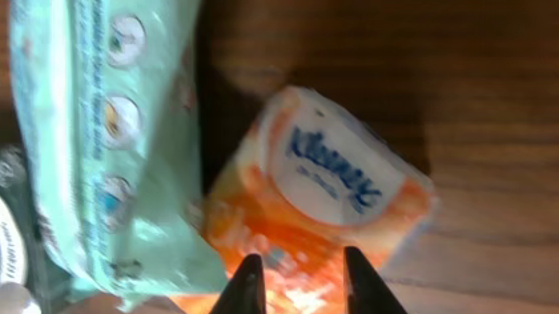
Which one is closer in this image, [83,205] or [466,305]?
[83,205]

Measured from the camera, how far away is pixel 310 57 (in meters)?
0.14

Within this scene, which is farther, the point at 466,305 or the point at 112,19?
the point at 466,305

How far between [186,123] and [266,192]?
2.9cm

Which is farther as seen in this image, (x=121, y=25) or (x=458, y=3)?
(x=458, y=3)

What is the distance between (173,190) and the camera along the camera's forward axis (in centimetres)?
10.7

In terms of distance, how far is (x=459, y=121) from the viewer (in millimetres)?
132

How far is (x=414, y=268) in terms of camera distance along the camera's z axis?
14.2cm

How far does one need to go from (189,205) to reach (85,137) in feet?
0.10

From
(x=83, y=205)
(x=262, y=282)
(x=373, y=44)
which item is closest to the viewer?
(x=262, y=282)

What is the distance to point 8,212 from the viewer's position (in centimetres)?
13.7

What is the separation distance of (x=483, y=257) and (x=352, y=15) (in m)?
0.09

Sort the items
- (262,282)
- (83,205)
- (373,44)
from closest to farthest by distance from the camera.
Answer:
(262,282)
(83,205)
(373,44)

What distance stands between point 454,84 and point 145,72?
9.0cm

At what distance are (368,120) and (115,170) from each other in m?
0.08

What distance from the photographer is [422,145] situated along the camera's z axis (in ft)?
0.44

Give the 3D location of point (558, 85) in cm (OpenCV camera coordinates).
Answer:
(8.4, -2.1, 12.5)

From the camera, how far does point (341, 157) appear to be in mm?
111

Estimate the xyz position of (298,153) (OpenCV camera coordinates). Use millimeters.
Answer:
(5, -1, 113)

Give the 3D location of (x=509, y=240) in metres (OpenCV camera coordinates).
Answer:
(0.073, 0.026, 0.135)

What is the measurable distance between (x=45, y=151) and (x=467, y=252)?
0.13 m

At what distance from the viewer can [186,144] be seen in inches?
4.68

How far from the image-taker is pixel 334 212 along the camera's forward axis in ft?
0.36
